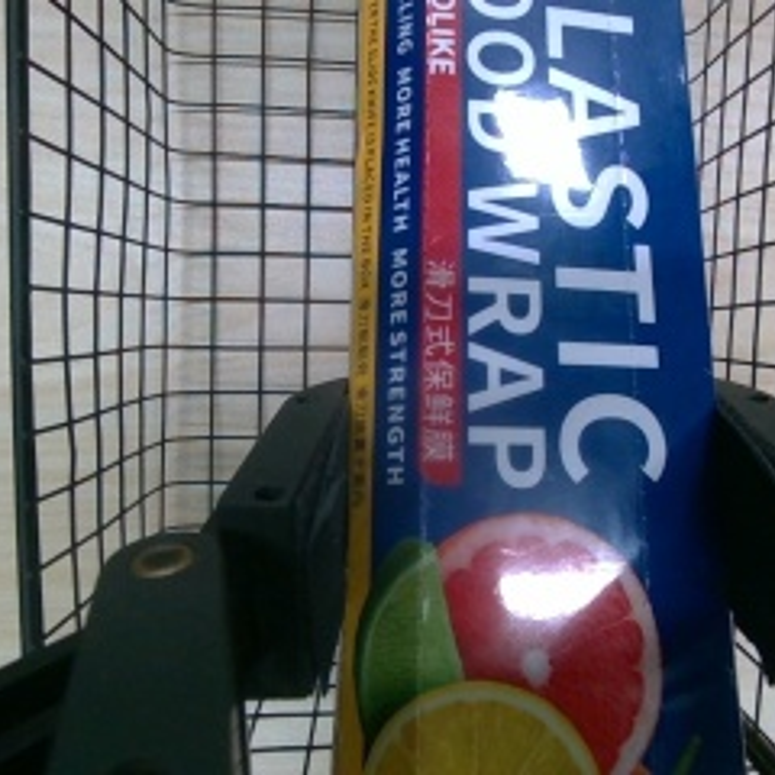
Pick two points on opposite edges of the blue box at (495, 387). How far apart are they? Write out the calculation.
True size: about 4.2 cm
Edge pixels: (379, 387), (712, 387)
Size in the image = 712 - 379 = 333 px
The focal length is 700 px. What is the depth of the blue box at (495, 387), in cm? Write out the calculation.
Distance from the camera = focal length * true size / size in the image = 700 * 4.2 / 333 = 8.8 cm
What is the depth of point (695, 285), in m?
0.091
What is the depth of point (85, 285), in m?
0.189
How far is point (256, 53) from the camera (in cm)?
18.8
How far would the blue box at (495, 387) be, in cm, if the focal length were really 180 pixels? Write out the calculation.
Distance from the camera = focal length * true size / size in the image = 180 * 4.2 / 333 = 2.3 cm
